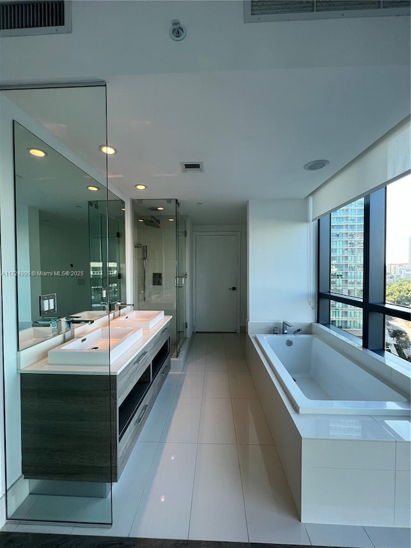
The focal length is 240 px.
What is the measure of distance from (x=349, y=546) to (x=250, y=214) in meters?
3.07

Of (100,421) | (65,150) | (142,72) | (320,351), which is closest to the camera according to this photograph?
(142,72)

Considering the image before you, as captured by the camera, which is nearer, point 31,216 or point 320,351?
point 31,216

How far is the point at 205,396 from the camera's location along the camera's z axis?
263 cm

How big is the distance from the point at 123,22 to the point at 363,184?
207 cm

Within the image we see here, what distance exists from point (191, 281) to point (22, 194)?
3702 millimetres

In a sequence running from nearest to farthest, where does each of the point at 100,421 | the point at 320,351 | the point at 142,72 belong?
the point at 142,72 < the point at 100,421 < the point at 320,351

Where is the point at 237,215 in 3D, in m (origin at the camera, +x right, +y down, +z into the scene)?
(0.58, -1.05, 4.29)

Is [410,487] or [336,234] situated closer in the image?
[410,487]

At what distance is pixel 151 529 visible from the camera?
1292 mm

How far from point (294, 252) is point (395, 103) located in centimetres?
204

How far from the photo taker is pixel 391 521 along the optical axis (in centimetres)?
131

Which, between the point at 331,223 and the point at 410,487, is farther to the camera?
the point at 331,223

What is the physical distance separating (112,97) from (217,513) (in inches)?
97.3

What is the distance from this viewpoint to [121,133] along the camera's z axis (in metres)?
1.71

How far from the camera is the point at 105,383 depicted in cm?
146

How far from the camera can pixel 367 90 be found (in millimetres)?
1312

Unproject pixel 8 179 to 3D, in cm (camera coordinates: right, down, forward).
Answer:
(-117, -56, 142)

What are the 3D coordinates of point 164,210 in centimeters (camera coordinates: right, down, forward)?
(-60, -92, 347)

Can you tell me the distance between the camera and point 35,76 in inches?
51.1

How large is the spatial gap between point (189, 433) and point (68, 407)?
1.06 meters

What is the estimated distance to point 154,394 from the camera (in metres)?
2.33

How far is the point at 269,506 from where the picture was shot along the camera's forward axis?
1.41 meters
